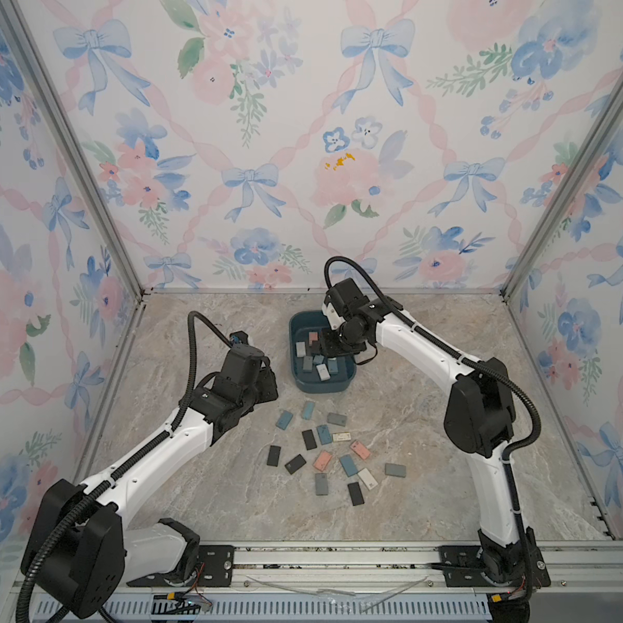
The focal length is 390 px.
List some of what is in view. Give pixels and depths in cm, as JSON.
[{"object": "white eraser", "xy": [365, 474], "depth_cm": 86.5}, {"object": "pink eraser", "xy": [323, 459], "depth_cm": 88.7}, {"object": "black eraser bottom", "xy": [356, 495], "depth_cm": 84.2}, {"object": "pink eraser", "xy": [355, 445], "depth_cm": 90.4}, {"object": "black eraser", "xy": [308, 437], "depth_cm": 92.2}, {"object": "blue eraser", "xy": [283, 420], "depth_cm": 94.9}]
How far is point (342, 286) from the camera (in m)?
0.772
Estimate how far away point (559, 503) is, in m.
0.832
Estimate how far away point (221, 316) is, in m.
1.161
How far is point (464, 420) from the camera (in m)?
0.561
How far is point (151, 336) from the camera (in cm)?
111.3
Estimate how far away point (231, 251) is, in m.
1.146
